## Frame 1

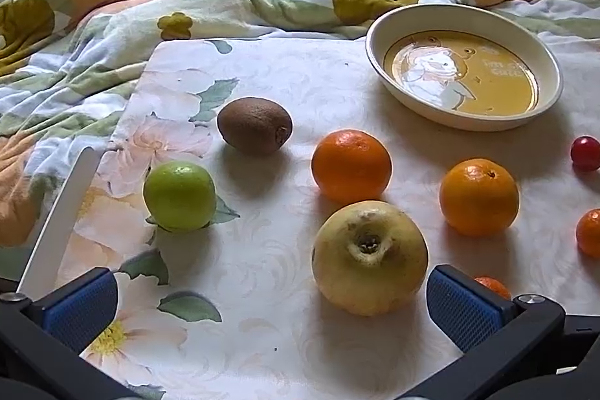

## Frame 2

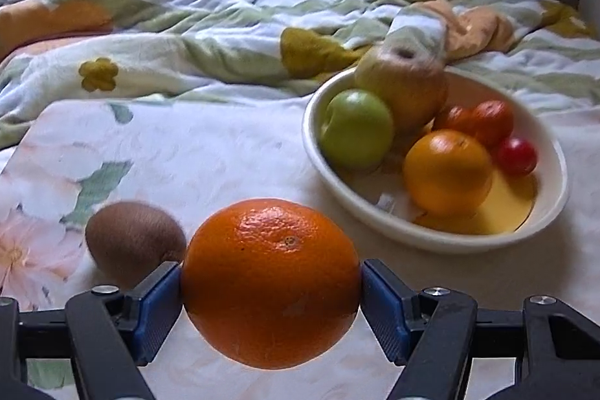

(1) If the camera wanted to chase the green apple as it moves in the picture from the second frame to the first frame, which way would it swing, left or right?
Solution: Left
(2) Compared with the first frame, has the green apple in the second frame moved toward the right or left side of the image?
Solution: Right
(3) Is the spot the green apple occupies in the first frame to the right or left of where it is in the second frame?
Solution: Left
